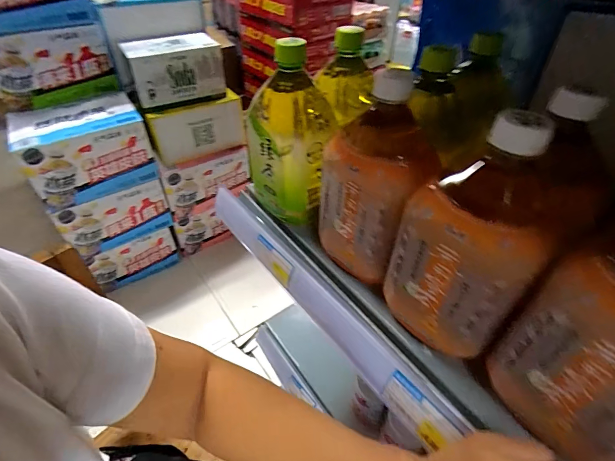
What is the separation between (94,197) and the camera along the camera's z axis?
3.655ft

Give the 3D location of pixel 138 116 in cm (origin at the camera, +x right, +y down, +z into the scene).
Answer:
(-53.0, -35.7, 105.8)

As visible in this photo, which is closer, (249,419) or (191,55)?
(249,419)

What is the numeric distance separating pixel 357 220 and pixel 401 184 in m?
0.07

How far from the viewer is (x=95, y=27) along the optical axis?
40.99 inches

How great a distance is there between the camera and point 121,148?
42.02 inches

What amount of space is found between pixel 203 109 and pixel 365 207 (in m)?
1.10

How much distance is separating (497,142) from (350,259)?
0.18 m

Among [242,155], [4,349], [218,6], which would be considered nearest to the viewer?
[4,349]

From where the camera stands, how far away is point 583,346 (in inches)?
8.07

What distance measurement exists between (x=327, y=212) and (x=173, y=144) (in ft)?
3.46

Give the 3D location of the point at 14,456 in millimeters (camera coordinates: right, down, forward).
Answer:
(-156, 120, 182)

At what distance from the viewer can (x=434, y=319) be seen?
286mm

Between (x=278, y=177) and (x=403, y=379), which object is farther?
(x=278, y=177)

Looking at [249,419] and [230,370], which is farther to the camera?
[230,370]

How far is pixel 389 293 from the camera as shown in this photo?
31.8cm

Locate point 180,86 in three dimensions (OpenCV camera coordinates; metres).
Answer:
(-0.428, -0.486, 1.143)

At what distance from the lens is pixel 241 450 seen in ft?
0.95

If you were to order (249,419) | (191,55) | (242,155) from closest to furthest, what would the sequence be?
1. (249,419)
2. (191,55)
3. (242,155)

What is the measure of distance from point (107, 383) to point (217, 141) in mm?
1192

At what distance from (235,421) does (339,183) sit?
225 mm

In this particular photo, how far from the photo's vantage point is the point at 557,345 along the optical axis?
0.712 feet

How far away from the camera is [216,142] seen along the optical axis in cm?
131.7
